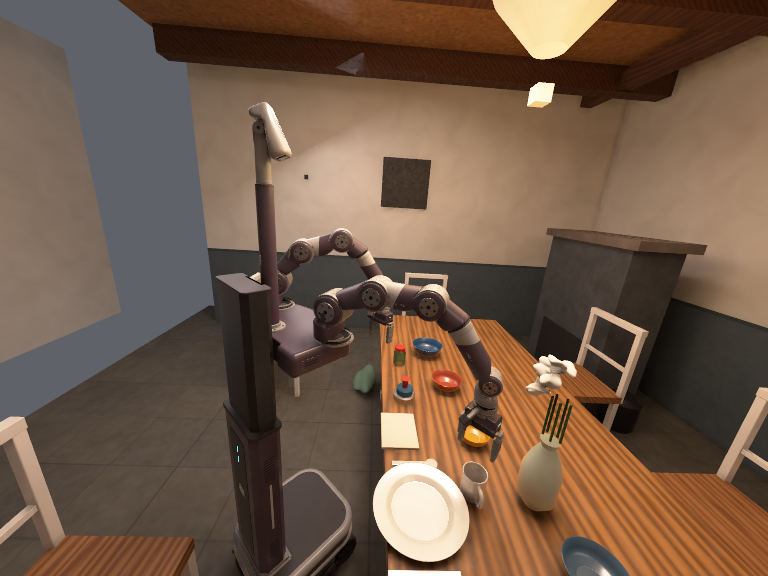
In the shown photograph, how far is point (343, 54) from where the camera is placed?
251.4cm

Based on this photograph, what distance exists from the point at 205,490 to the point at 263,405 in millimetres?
1247

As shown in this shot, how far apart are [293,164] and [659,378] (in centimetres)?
431.0

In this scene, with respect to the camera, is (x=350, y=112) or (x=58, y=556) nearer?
(x=58, y=556)

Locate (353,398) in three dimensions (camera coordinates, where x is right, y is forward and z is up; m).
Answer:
(-0.265, 2.452, -0.959)

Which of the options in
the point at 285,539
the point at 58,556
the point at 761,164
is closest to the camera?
the point at 58,556

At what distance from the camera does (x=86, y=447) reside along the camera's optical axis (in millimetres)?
1832

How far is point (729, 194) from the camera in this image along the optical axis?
219.5 cm

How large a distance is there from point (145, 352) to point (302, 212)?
7.298 ft

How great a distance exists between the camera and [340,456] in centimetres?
188.7

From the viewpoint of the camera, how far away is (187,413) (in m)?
2.167

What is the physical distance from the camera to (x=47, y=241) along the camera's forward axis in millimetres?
2940

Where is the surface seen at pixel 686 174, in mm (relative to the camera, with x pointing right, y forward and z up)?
(2687, 2509, 1008)

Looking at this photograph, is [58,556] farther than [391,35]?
No

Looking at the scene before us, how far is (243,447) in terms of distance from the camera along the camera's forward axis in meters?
0.930

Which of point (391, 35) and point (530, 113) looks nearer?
point (391, 35)

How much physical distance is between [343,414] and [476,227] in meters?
2.604

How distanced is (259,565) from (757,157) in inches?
152.21

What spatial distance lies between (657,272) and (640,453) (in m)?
1.332

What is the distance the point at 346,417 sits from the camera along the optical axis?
7.320ft

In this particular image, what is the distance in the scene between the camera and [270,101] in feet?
10.012

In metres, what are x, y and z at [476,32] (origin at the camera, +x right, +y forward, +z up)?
(0.739, 2.257, 2.042)

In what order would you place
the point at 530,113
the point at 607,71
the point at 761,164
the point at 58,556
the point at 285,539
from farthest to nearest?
1. the point at 530,113
2. the point at 607,71
3. the point at 761,164
4. the point at 285,539
5. the point at 58,556
